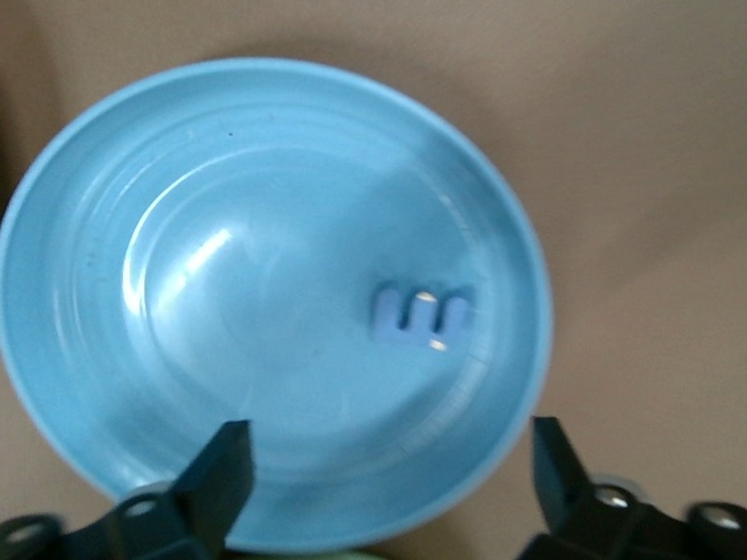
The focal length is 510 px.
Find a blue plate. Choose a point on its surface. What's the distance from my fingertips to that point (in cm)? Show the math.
Where the fingertips would meet: pixel (392, 431), depth: about 16.4 cm
Blue plate: pixel (206, 239), depth: about 19.7 cm
Forward = object depth - fingertip depth = 19.7 - 16.4 = 3.3 cm
Right of the fingertips: about -7.4 cm
Down from the fingertips: about -6.2 cm
Total distance = sqrt(forward^2 + right^2 + down^2) = sqrt(3.3^2 + (-7.4)^2 + (-6.2)^2) = 10.2 cm
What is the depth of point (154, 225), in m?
0.193
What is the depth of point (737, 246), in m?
0.215
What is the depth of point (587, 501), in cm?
10.5
